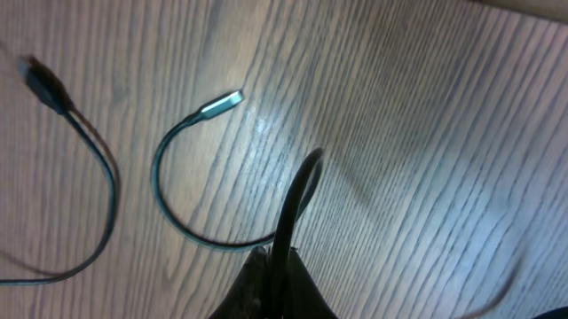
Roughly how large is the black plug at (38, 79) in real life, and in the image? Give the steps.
Actual size ≈ 4.9 cm
Edges: (19, 60), (68, 109)
Size in pixels = √((68 − 19)² + (109 − 60)²) = 69 px
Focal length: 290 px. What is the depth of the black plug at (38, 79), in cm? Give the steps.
Depth = focal length × actual size ÷ size in pixels = 290 × 4.9 ÷ 69 = 20.6 cm
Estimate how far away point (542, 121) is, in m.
0.18
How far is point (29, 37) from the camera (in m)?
0.21
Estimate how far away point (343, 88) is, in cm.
19.2
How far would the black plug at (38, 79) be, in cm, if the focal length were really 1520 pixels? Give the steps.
Depth = focal length × actual size ÷ size in pixels = 1520 × 4.9 ÷ 69 = 107.9 cm
